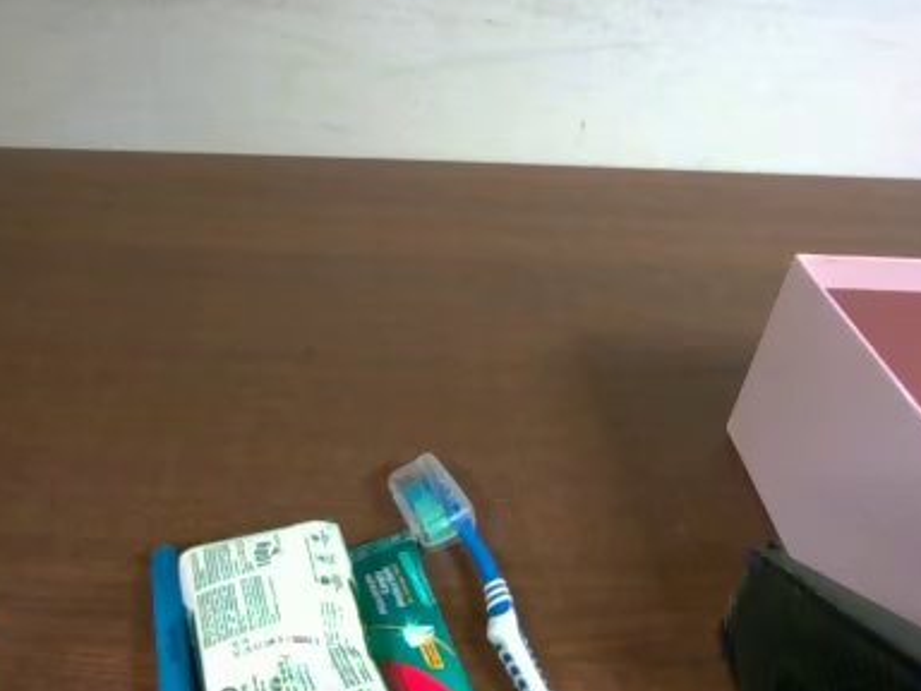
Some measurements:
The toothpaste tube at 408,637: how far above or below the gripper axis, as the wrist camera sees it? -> 131 millimetres down.
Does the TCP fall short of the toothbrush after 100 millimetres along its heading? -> Yep.
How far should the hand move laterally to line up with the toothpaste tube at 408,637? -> 16 millimetres right.
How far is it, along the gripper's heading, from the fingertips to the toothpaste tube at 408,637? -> Approximately 110 millimetres.
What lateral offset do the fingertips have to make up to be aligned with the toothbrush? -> 28 millimetres right.
